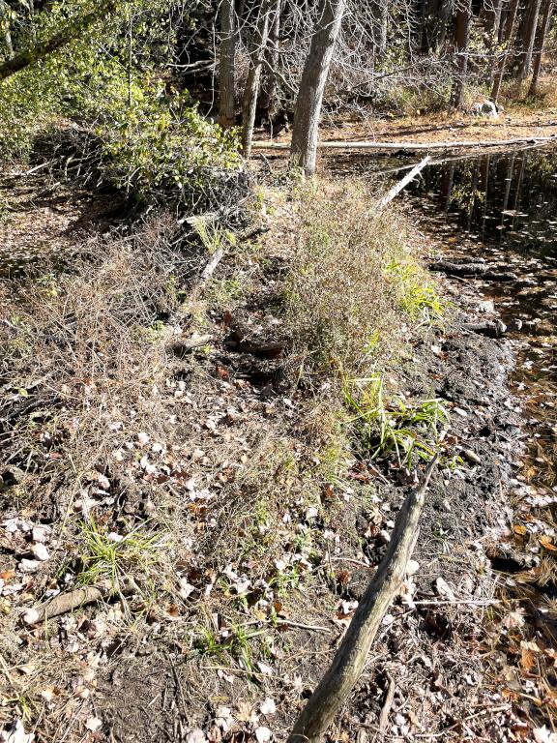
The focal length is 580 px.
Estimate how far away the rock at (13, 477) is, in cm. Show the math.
Opposite edges: (0, 476), (24, 476)
True span ≈ 17.8 cm
Span in pixels = 24 - 0 = 24 px
Distance = focal length * true span / span in pixels = 580 * 17.8 / 24 = 430.2 cm
